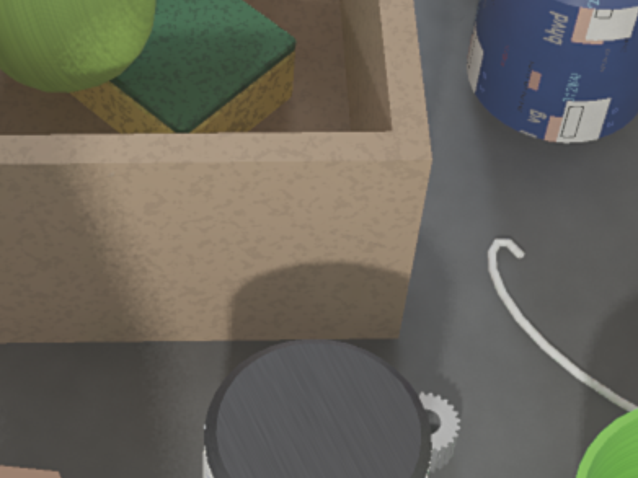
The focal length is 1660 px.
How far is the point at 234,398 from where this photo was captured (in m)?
0.539

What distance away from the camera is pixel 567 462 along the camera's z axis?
2.158 feet

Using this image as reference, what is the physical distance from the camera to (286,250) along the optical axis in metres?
0.629

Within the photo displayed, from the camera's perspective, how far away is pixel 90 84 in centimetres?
67.0

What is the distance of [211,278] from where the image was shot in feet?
2.106

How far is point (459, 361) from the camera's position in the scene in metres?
0.681

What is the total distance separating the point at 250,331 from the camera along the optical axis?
2.217 ft

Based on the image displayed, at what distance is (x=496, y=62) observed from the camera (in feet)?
2.381
